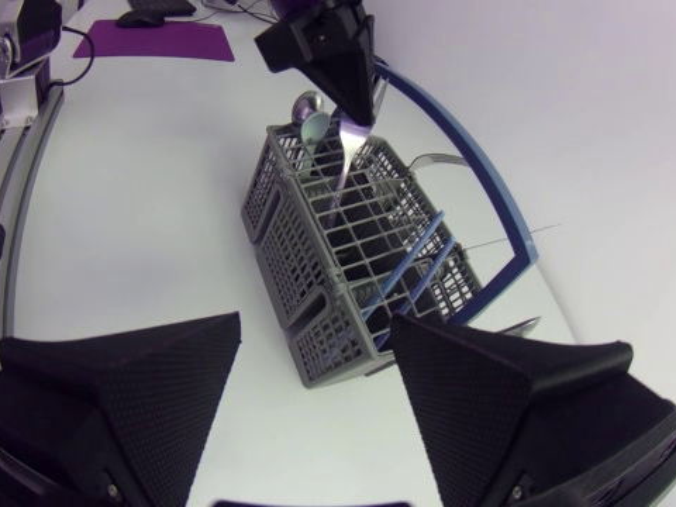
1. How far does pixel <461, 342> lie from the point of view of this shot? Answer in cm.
6.8 cm
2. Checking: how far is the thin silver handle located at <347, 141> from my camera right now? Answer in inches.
9.6 in
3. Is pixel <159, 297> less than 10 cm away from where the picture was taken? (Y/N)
N
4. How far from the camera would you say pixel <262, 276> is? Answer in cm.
31.9 cm
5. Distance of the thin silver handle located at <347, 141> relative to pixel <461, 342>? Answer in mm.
208 mm
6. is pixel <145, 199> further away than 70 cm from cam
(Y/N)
N
